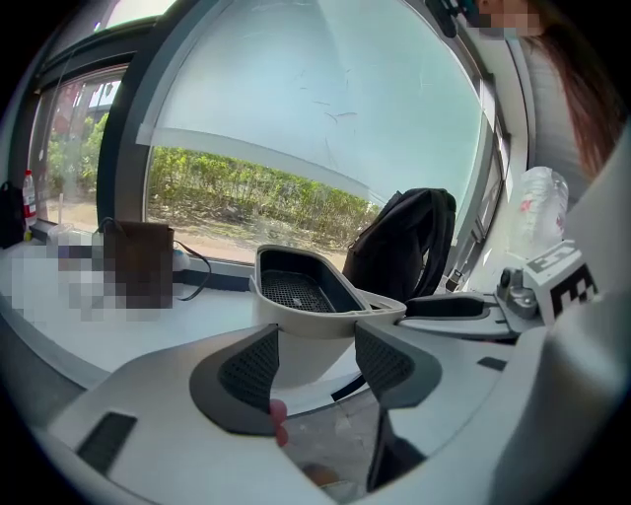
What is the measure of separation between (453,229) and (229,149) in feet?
2.249

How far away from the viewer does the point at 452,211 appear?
1.065ft

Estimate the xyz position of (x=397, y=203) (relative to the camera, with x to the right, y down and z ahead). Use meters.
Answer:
(0.239, -0.136, 0.395)

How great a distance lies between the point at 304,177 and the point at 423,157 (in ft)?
1.856

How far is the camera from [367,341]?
0.257 feet

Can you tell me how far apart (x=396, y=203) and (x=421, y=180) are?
0.352 m

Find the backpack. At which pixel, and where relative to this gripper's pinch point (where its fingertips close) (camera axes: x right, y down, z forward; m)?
(405, 242), offset (0.263, -0.077, 0.304)

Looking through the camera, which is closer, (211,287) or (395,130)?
(211,287)

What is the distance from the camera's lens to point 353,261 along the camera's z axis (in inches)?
16.49

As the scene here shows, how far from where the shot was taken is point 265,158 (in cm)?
35.2

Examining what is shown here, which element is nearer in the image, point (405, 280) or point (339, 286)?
point (339, 286)

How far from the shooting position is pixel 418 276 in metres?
0.477

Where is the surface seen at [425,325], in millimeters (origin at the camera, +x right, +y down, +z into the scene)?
(92, 64, 101)

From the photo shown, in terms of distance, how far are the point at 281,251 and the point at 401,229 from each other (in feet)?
1.068

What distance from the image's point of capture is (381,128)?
411mm

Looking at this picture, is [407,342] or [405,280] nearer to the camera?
[407,342]

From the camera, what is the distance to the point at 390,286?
1.420ft

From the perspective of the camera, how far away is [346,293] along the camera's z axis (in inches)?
10.67
